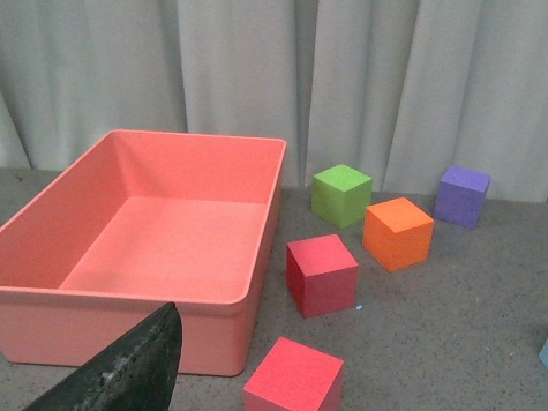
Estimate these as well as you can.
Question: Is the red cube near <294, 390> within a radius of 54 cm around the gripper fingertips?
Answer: Yes

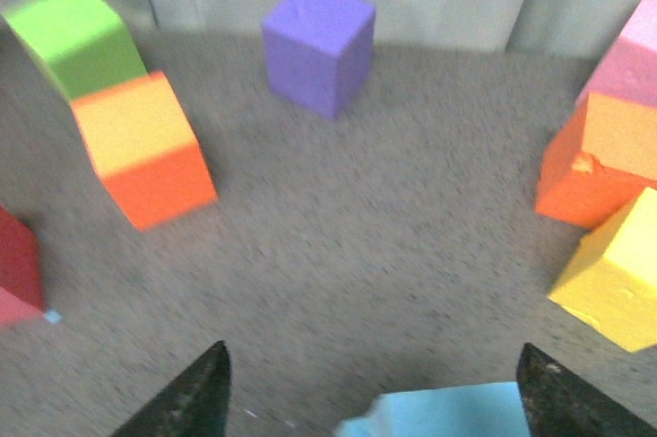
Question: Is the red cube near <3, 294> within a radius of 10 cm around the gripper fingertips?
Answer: No

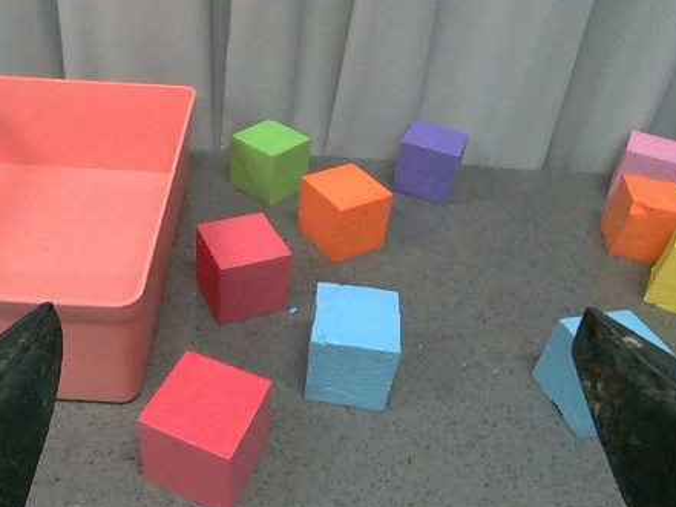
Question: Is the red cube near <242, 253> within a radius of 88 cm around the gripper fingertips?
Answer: Yes

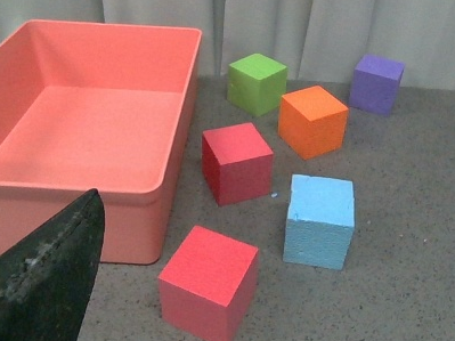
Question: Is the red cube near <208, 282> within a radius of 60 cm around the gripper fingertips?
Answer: Yes

